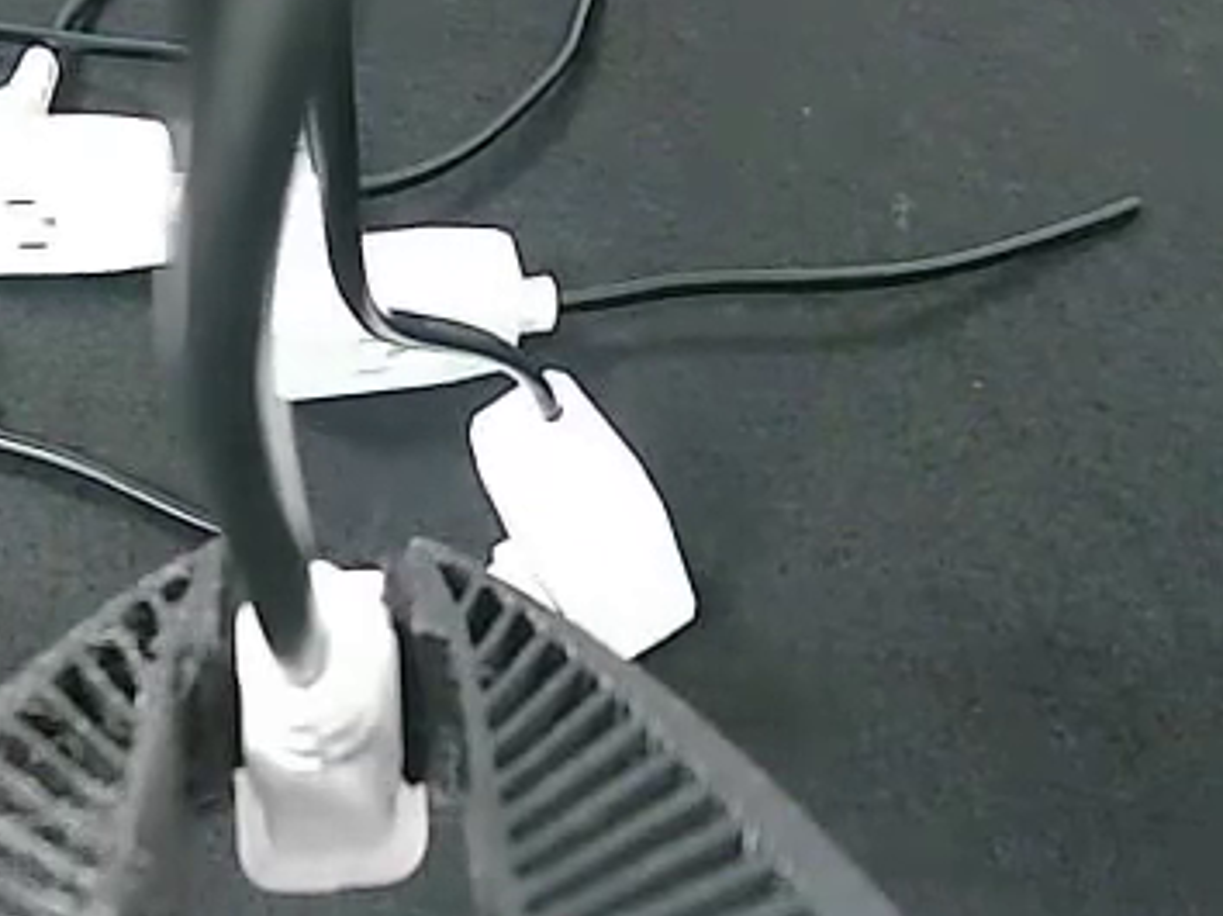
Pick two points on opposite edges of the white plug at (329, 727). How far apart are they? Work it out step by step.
Physical size ≈ 1.2 cm
Edge pixels: (243, 727), (402, 727)
Size in pixels = 402 − 243 = 159 px
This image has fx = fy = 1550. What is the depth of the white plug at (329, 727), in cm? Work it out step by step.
Distance from the camera = focal length × physical size ÷ size in pixels = 1550 × 1.2 ÷ 159 = 11.7 cm
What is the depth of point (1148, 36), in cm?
33.9
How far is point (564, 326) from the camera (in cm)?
30.2
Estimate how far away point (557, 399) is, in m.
0.270
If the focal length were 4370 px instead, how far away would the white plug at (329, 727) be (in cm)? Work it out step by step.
Distance from the camera = focal length × physical size ÷ size in pixels = 4370 × 1.2 ÷ 159 = 33.0 cm
